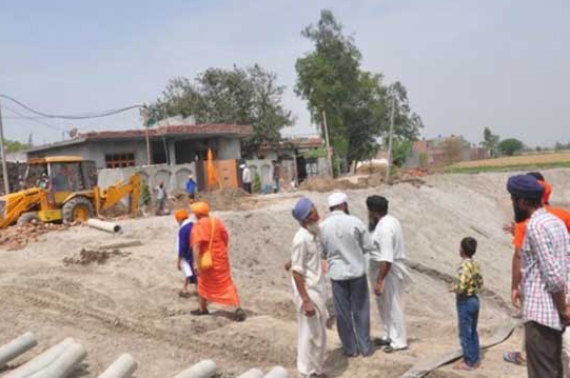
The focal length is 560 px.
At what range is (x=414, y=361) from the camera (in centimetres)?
540

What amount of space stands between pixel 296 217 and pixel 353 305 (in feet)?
3.77

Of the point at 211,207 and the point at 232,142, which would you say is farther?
the point at 232,142

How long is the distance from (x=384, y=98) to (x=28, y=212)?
106 feet

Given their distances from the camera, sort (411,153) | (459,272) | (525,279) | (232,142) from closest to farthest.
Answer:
(525,279) < (459,272) < (232,142) < (411,153)

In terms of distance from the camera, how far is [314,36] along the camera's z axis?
1517 inches

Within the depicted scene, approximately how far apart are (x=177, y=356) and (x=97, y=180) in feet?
46.3

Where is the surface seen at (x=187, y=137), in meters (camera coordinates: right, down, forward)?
(-4.65, -2.44, 26.52)

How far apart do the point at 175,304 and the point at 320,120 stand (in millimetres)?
31640

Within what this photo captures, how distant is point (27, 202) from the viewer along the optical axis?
49.2 ft

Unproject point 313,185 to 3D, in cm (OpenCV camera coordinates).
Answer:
(125, -14, 2465)

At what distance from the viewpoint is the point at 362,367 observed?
17.7 feet

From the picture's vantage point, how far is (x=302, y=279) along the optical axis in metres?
5.04

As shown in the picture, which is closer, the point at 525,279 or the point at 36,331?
the point at 525,279

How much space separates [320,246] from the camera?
5.36 m

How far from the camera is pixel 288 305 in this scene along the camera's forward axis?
8530 mm

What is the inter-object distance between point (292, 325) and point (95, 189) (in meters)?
11.1

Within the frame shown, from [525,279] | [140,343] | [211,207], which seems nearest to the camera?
[525,279]

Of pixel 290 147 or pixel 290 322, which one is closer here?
pixel 290 322

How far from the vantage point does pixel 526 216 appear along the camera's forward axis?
12.3 ft

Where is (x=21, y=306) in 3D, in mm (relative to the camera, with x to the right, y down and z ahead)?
(-3985, 1784, 8332)

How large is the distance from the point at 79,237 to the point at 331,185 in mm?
12635

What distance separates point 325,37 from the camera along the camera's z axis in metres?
38.3
